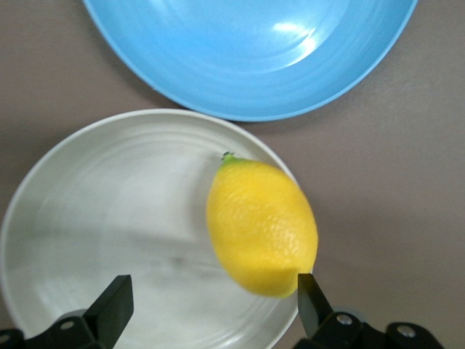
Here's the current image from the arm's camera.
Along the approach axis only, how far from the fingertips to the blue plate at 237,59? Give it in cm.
3.4
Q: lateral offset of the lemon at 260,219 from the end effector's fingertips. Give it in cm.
2.5 right
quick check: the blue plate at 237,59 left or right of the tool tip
right
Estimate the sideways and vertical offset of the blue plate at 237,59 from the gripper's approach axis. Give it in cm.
1.3 right / 13.2 up
